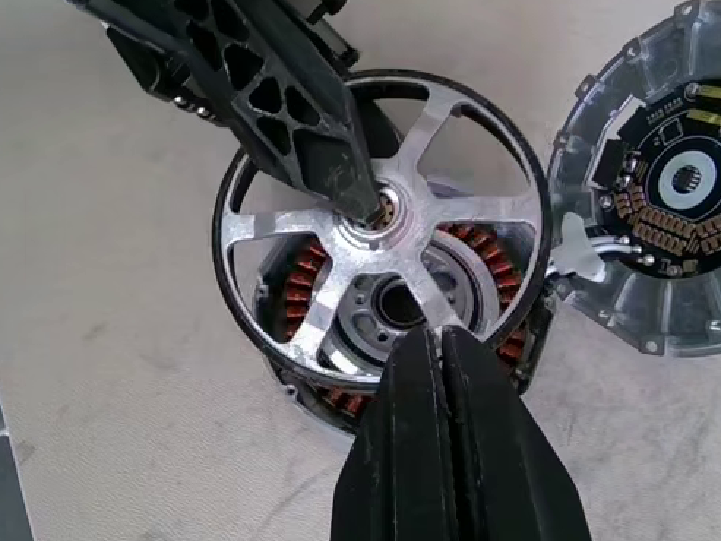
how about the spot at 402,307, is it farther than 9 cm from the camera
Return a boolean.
True
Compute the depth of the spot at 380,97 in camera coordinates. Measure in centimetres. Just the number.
15.9
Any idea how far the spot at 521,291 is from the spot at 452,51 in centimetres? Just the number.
16.1
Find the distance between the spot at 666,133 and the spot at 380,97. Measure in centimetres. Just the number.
7.8
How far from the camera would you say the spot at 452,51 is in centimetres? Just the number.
26.5
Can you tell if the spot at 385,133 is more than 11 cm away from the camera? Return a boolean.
True
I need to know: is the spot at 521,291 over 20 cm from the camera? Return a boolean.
False
